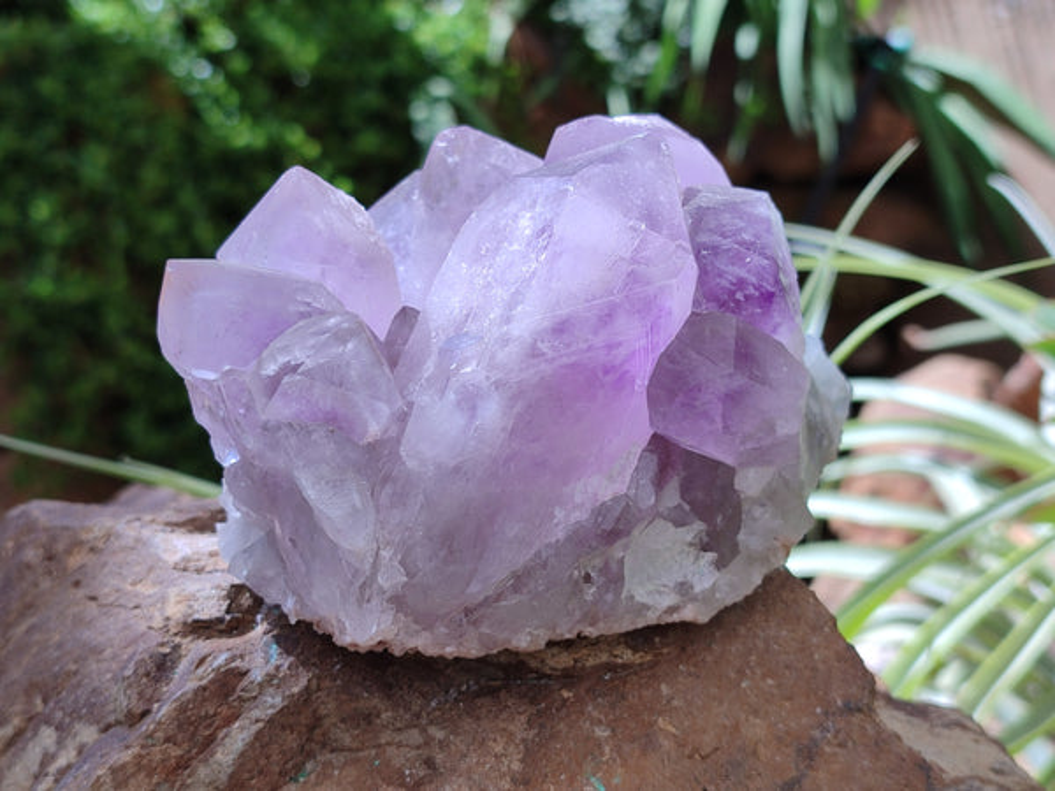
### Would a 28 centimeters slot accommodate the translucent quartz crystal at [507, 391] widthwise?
yes

